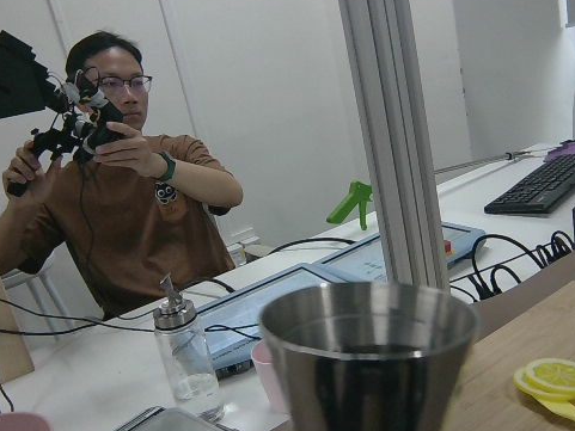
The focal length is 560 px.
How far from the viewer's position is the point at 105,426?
773mm

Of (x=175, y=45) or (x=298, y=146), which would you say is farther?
(x=298, y=146)

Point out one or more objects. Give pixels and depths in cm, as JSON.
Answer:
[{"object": "shiny cone", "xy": [368, 391], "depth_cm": 11.6}]

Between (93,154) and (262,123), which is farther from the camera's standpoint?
(262,123)

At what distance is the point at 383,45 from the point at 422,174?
132 mm

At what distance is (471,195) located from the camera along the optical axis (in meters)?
1.416

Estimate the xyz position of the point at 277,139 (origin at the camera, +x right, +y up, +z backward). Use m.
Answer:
(-0.045, 0.371, -2.699)

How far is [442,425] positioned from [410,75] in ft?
1.462

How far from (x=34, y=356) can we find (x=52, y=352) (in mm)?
37

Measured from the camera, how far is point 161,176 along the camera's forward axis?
4.071 feet

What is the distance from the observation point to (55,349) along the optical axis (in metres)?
1.059

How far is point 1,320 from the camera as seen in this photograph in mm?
967

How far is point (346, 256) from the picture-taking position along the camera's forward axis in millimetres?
1113

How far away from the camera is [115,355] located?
983mm

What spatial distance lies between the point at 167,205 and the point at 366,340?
131.9 centimetres

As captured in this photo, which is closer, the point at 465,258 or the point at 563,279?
the point at 563,279

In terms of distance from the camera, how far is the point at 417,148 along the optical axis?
54.0 centimetres

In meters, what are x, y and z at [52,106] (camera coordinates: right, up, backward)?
(-0.403, 0.187, -0.980)
